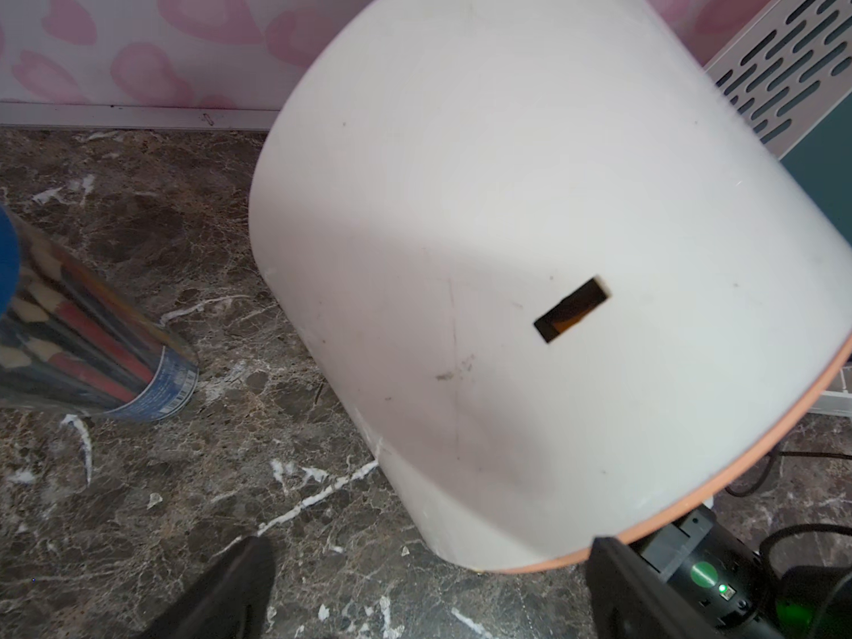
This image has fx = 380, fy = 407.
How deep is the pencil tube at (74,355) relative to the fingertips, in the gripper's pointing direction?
0.078 m.
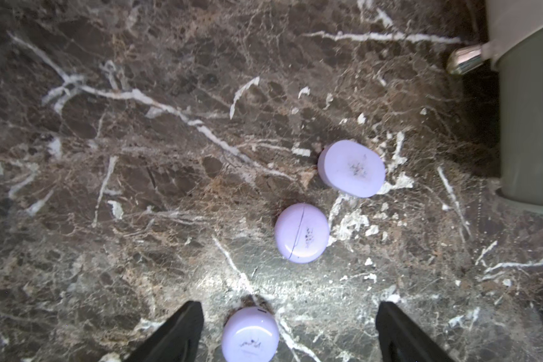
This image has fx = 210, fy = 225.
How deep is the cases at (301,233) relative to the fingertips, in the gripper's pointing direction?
0.085 m.
